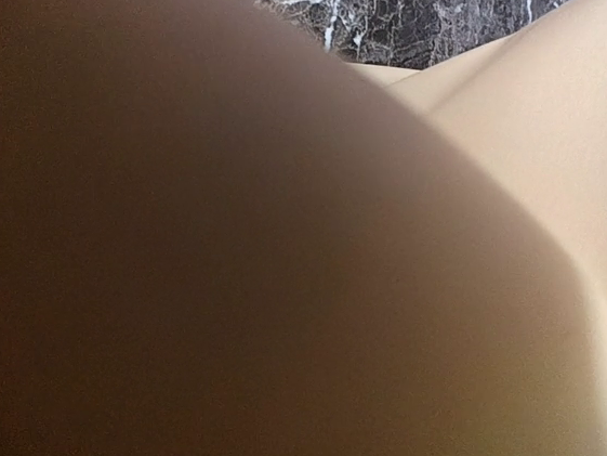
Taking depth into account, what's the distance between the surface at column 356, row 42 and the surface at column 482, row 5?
roughly 6.4 inches
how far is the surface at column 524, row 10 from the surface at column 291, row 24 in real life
roughly 11.3 inches
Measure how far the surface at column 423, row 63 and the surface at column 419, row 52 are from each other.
roughly 0.4 inches
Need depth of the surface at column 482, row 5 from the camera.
roughly 11.6 inches
